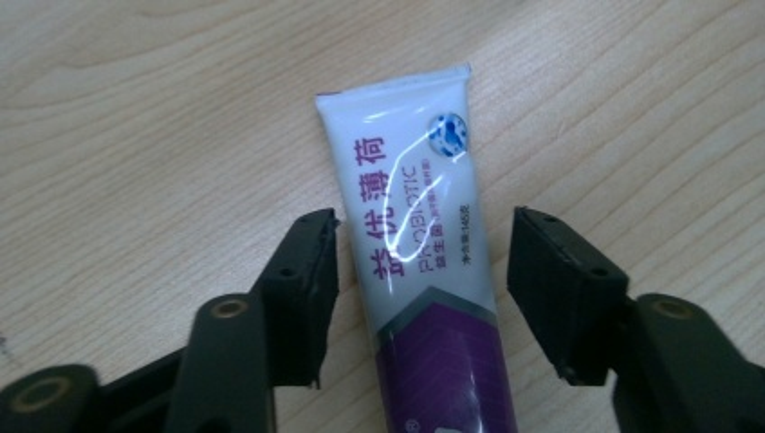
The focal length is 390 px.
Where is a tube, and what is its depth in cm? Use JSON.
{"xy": [424, 271], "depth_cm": 10.1}
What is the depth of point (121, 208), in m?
0.12
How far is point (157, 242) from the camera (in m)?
0.12
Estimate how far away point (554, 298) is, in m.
0.08
